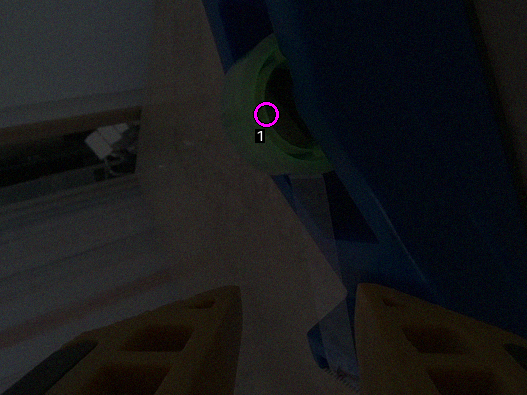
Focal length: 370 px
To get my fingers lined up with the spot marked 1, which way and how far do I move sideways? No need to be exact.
left: 1 centimetre
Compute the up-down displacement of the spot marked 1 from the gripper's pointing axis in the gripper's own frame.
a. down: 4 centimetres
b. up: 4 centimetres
b
